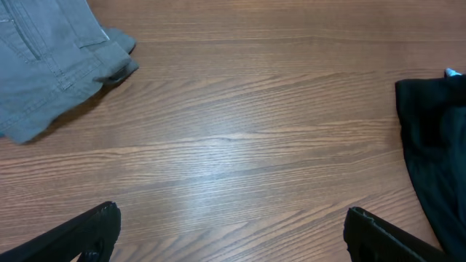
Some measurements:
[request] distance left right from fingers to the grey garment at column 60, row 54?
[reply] Best guess: 25.2cm to the left.
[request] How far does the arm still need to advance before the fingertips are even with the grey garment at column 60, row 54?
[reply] 28.4cm along the approach axis.
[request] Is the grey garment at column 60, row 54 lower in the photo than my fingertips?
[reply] No.
